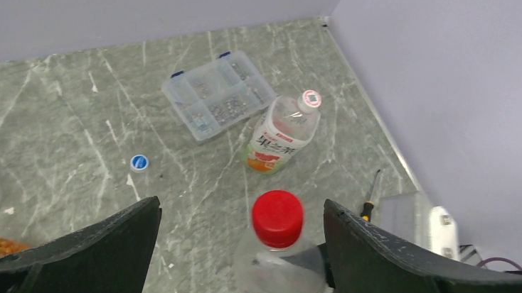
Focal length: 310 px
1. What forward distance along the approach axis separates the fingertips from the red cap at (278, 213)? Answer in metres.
0.013 metres
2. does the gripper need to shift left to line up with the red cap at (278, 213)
No
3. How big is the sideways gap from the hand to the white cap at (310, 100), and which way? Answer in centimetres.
Right by 8.4 centimetres
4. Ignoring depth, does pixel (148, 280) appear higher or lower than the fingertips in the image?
Lower
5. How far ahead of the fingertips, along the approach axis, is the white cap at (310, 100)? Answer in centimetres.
27.1 centimetres
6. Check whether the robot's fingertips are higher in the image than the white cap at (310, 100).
No
